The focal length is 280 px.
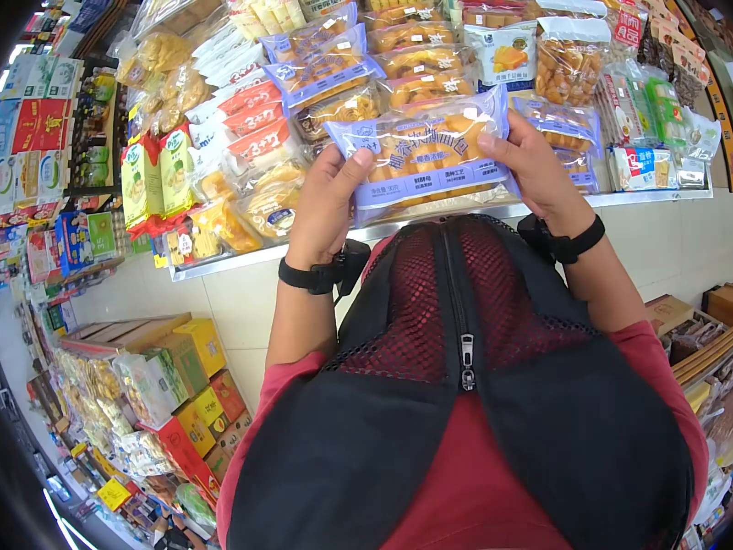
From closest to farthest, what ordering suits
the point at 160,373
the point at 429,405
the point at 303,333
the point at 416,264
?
the point at 429,405 < the point at 416,264 < the point at 303,333 < the point at 160,373

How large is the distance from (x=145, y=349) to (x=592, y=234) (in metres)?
1.819

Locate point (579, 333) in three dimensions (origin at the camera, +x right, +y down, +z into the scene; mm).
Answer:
(172, 49, 177)

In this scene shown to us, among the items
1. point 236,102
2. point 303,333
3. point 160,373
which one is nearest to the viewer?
point 303,333

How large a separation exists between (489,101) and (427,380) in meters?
0.257

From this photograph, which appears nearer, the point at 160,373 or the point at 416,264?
the point at 416,264

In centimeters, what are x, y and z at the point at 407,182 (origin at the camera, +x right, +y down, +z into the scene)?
(4.0, -9.1, 26.5)

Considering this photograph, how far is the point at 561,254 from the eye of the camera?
10.24 inches

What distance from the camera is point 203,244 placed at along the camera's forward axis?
0.574m

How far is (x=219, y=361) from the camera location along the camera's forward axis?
153.9cm

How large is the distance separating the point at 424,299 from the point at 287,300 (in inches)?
6.21

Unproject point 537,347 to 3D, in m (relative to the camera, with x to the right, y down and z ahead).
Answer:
(0.127, 0.055, 0.178)

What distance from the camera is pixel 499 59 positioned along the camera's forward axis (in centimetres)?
37.3

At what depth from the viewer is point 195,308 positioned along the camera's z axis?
1.569 m

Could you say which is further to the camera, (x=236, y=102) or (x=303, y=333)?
(x=236, y=102)

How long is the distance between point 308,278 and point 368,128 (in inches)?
6.61

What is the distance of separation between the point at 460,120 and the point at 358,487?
323mm

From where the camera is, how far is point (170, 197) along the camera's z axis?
1.712 feet

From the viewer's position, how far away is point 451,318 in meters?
0.214

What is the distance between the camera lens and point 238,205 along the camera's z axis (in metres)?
0.513

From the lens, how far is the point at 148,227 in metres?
0.497

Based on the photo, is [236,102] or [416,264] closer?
[416,264]

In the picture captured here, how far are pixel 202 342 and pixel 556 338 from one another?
1749mm
